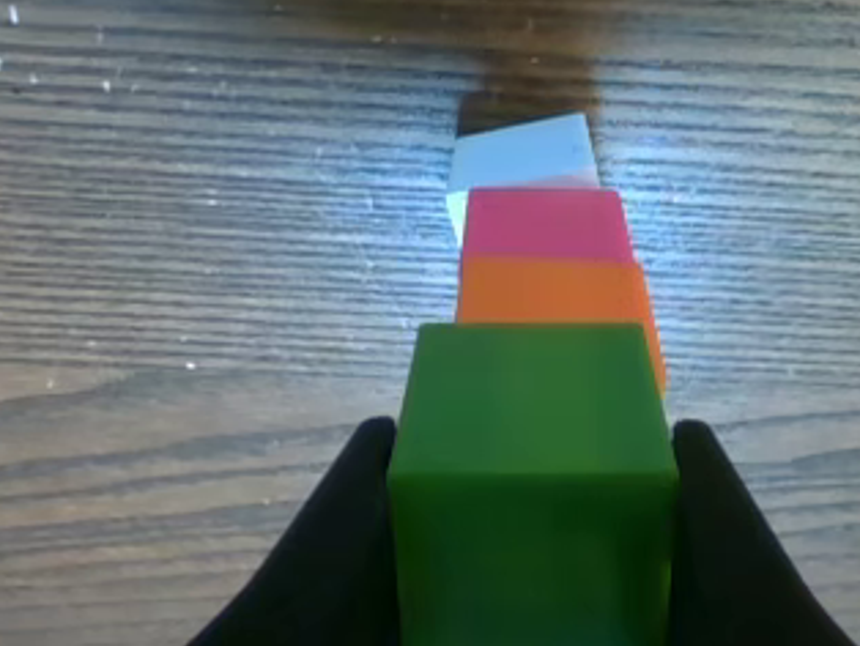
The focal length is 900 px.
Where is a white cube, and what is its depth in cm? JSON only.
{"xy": [524, 151], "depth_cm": 16.5}
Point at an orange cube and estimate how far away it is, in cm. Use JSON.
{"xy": [562, 294], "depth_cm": 11.8}
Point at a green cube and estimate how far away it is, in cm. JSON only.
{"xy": [529, 439], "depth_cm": 8.3}
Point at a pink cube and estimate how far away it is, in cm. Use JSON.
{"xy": [543, 220], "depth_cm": 13.7}
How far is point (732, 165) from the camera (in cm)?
17.7
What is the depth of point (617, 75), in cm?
16.9
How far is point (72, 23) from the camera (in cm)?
16.4
